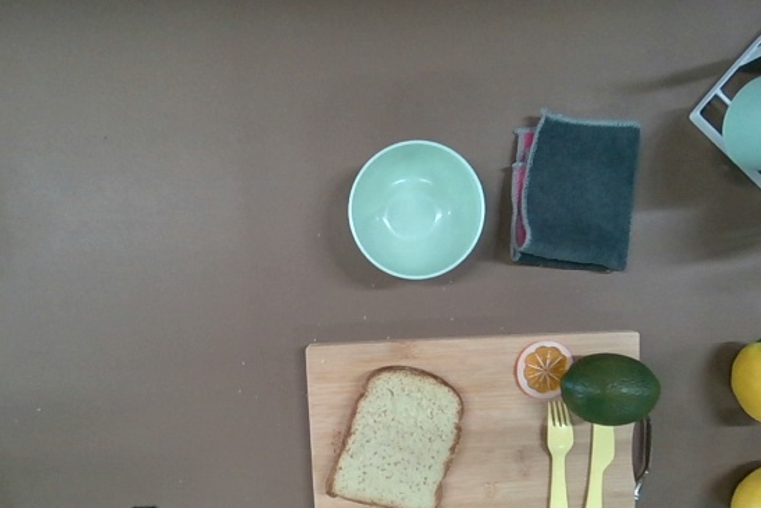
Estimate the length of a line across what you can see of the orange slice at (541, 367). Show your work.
Physical span ≈ 5.6 cm
Opposite edges: (530, 394), (553, 342)
Span in the image = √((553 − 530)² + (394 − 342)²) = 57 px
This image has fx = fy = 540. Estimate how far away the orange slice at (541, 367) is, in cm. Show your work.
Depth = focal length × physical span ÷ span in the image = 540 × 5.6 ÷ 57 = 53.1 cm
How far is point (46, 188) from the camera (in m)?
0.521
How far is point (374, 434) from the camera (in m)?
0.526
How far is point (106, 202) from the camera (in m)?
0.523
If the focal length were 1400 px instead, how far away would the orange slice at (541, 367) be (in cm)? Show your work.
Depth = focal length × physical span ÷ span in the image = 1400 × 5.6 ÷ 57 = 137.5 cm
